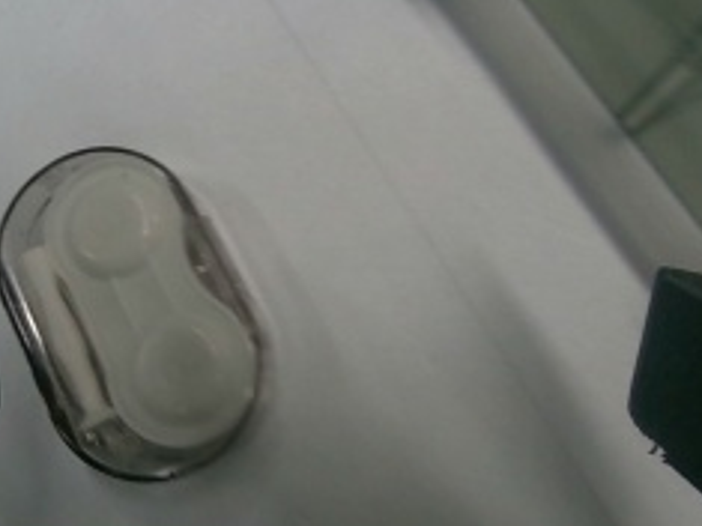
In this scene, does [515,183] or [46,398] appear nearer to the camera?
[46,398]

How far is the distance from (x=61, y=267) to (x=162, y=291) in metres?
0.021

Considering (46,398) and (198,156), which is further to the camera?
(198,156)

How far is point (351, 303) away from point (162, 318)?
0.125 ft

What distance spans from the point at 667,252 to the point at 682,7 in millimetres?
49

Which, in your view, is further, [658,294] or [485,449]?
[485,449]

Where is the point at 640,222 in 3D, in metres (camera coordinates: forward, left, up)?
(0.134, -0.055, 0.008)

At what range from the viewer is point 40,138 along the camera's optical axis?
5.44 inches

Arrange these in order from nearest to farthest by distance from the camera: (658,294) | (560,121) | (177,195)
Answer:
(658,294)
(177,195)
(560,121)

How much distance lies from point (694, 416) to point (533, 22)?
8.7 cm

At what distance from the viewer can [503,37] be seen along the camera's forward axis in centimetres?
14.2

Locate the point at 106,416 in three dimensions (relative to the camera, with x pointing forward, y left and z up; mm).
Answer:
(110, 44, -27)

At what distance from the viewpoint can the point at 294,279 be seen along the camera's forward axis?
5.20 inches

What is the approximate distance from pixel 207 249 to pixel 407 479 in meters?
0.057

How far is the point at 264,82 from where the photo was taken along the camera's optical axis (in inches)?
5.53

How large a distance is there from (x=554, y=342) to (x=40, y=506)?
0.106 m

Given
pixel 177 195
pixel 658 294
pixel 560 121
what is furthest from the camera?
pixel 560 121

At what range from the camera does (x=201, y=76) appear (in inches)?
5.54

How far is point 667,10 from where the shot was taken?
0.336 feet

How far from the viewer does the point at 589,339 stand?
0.130 m

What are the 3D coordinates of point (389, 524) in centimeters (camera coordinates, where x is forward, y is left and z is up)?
(12.3, -0.7, -4.9)

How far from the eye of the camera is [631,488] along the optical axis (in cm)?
12.5

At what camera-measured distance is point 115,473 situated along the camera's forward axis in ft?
0.365
